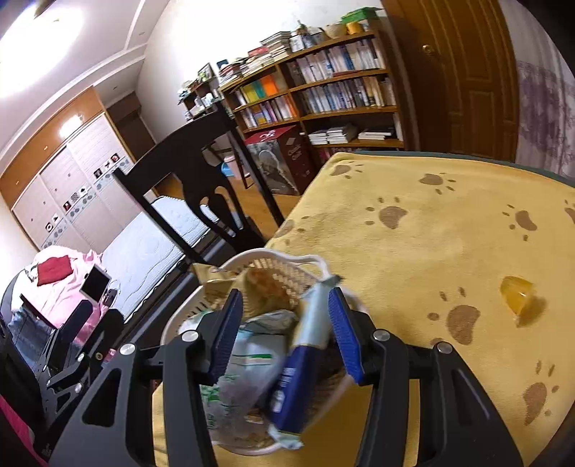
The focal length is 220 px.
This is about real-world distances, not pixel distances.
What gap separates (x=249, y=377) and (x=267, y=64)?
1886mm

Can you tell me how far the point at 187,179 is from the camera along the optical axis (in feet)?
1.975

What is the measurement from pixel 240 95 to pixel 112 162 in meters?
2.601

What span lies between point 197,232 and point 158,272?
33.3 centimetres

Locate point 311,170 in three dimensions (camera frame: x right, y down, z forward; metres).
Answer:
(0.226, -0.582, 1.872)

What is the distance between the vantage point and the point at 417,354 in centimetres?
6.6

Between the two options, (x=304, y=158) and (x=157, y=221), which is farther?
(x=304, y=158)

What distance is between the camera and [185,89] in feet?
7.522

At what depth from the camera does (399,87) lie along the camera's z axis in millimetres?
1033

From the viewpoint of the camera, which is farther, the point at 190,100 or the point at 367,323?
the point at 190,100

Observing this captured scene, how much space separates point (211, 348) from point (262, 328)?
85mm

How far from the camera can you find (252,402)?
4.56 inches

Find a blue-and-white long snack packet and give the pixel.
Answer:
(298, 377)

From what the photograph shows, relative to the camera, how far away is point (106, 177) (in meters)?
2.677

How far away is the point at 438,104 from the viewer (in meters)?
1.014

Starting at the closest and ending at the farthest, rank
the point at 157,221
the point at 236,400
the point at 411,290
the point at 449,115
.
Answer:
the point at 236,400, the point at 411,290, the point at 157,221, the point at 449,115

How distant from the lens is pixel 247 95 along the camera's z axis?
5.980 ft

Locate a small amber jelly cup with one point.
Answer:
[518, 295]

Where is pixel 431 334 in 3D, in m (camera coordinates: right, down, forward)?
(0.142, 0.096, 0.165)
